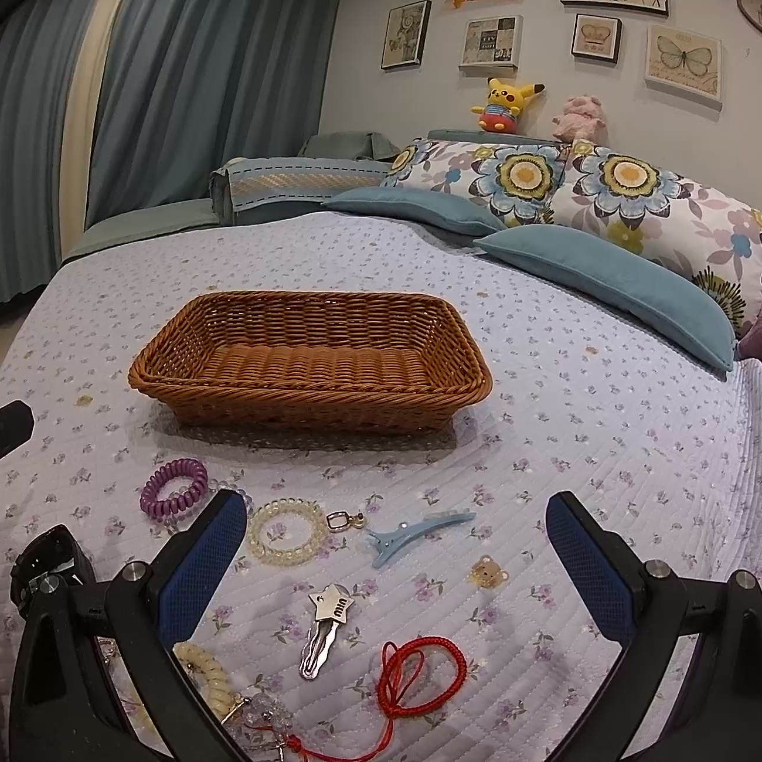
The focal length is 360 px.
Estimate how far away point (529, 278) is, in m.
0.720
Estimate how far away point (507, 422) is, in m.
0.321
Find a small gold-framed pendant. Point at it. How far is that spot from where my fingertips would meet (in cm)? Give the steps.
Where the fingertips would meet: at (402, 489), depth ≈ 12.9 cm
Small gold-framed pendant: at (339, 521), depth ≈ 21.9 cm
Ahead = object depth − fingertip depth = 21.9 − 12.9 = 9.0 cm
Right of the fingertips ≈ -4.0 cm
Down from the fingertips ≈ 4.8 cm
Straight-line distance = √(ahead² + right² + down²) = √(9.0² + (-4.0)² + 4.8²) = 11.0 cm
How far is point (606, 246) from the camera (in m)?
0.676
